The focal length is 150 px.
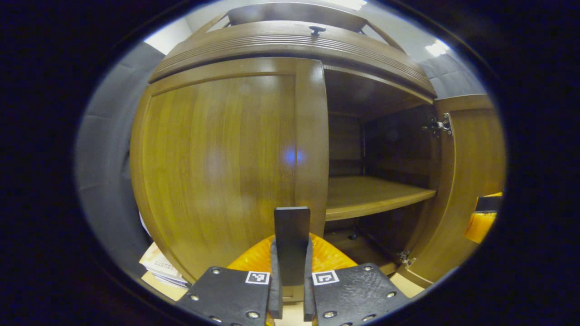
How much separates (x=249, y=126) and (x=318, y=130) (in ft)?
0.242

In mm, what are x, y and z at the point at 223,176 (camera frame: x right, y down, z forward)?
(-72, 13, 144)

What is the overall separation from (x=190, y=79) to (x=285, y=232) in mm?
235

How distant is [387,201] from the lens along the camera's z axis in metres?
0.191

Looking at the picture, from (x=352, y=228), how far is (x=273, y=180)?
0.590 m

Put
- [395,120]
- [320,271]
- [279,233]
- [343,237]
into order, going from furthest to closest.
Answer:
[343,237], [395,120], [279,233], [320,271]

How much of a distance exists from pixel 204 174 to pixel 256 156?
65 millimetres

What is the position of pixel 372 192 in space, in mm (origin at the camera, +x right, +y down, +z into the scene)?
(170, 62, 257)

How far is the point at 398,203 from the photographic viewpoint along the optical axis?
18.6 centimetres

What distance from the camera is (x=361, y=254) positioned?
0.363 metres

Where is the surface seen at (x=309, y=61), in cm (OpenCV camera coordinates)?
(2.5, -15.4, 14.0)

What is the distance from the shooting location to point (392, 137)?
350 mm

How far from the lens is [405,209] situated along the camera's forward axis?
0.939ft

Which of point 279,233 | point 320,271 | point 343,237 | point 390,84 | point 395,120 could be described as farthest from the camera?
point 343,237

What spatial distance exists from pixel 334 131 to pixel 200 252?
1.810 feet

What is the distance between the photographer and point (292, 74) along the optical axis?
14.0 cm

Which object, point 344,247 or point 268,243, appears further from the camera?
point 344,247

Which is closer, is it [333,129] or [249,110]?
[249,110]

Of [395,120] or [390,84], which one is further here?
[395,120]

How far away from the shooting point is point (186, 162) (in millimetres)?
137

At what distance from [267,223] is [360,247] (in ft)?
1.541

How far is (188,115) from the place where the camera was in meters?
0.132

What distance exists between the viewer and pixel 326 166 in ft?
0.502
